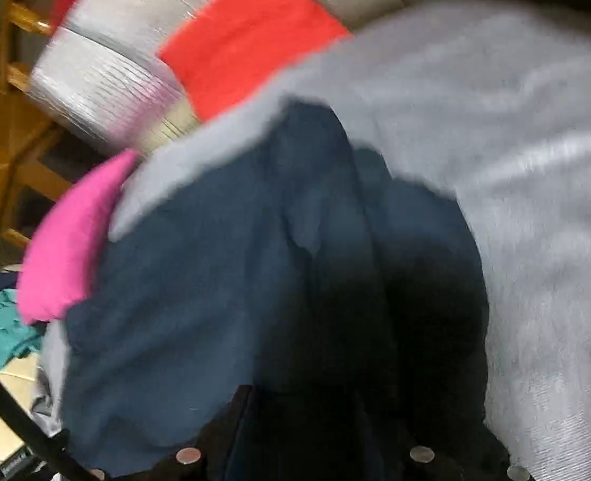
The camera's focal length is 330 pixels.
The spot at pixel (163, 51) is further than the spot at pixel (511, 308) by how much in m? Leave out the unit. 0.614
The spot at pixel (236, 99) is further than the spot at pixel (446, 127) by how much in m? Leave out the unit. 0.447
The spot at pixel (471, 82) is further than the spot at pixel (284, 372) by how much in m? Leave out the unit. 0.098
